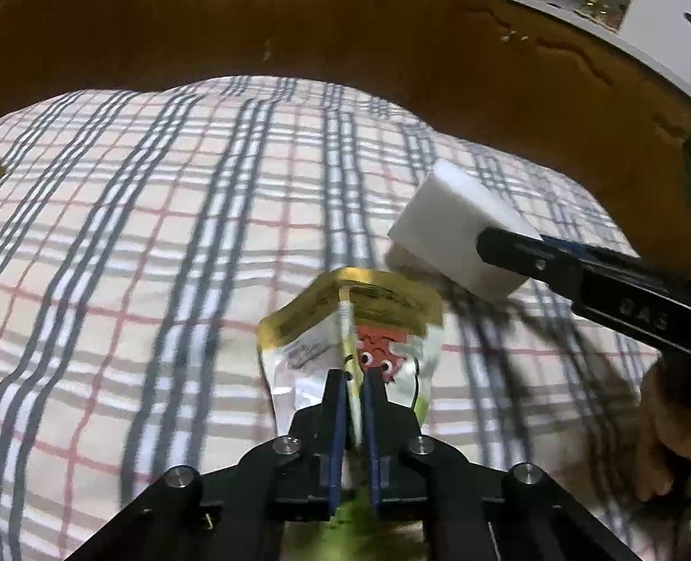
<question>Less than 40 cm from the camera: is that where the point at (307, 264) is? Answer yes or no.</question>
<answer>yes</answer>
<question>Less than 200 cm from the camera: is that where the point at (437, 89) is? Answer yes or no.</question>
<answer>yes</answer>
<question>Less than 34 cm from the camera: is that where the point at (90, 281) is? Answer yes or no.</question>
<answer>yes</answer>
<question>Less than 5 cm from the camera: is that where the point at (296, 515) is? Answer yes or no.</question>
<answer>no</answer>
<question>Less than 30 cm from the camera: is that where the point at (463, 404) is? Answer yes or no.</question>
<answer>yes</answer>
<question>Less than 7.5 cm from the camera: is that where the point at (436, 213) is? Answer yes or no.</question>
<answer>no</answer>
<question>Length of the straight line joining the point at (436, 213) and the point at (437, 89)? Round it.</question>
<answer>138 cm</answer>
